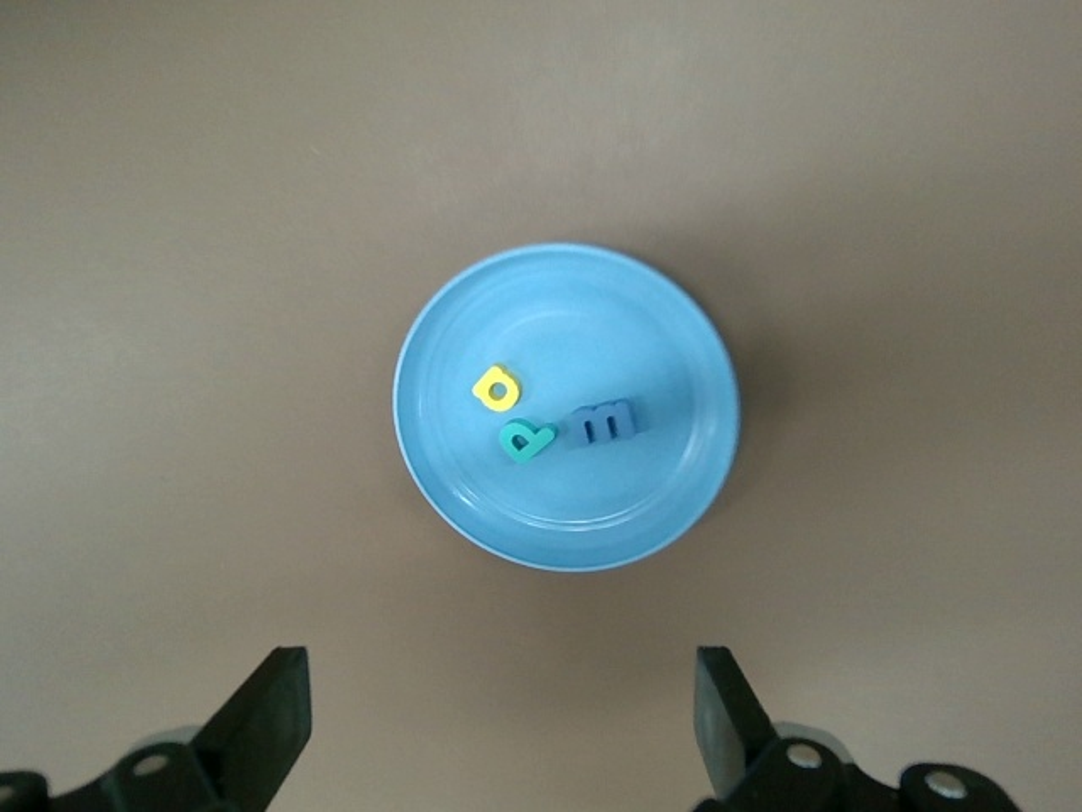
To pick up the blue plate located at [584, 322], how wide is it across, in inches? 7.8
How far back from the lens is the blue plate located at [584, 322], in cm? 37.8
